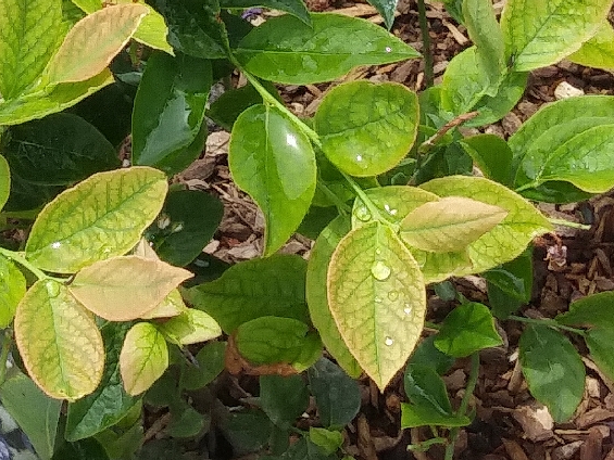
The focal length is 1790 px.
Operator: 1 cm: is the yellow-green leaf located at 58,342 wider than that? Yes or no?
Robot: Yes.
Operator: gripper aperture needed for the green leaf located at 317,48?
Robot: 2 cm.
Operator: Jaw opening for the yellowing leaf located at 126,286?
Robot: 2 cm.
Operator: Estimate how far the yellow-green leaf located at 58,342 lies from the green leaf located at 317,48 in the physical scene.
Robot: 14 cm.
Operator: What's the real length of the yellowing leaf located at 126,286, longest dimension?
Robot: 3 cm.
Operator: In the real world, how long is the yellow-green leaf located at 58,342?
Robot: 4 cm.
